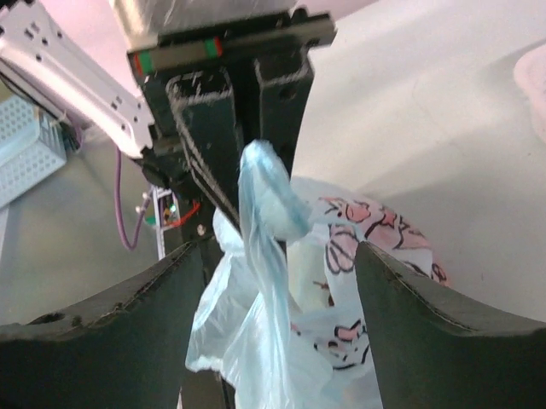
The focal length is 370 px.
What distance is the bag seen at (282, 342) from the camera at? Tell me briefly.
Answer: Roughly 19.7 centimetres.
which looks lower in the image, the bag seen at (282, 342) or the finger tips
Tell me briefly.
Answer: In the image, the bag seen at (282, 342) appears lower than the finger tips.
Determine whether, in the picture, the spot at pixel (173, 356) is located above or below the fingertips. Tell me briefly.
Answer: The spot at pixel (173, 356) appears below the fingertips in the picture.
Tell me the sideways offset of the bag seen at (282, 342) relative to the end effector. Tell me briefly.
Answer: Roughly 0.2 centimetres right for the bag seen at (282, 342).
